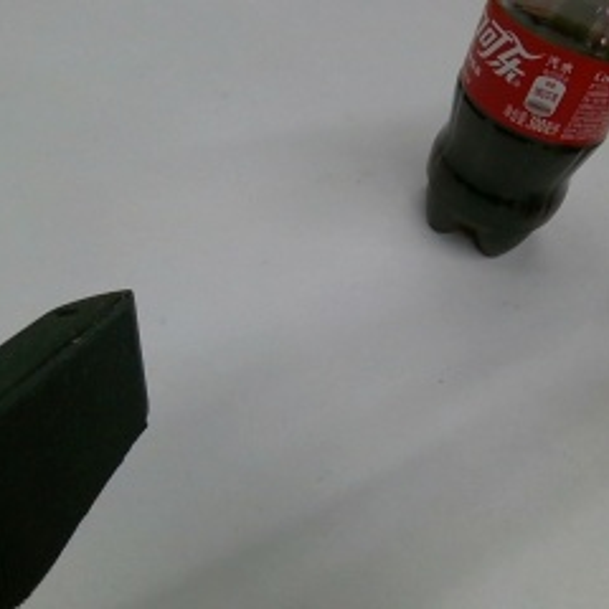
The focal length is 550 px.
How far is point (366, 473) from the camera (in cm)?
18.0
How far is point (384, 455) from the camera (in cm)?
18.5
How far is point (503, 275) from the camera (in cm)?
24.6
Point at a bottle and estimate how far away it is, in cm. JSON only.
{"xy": [562, 54], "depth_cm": 17.2}
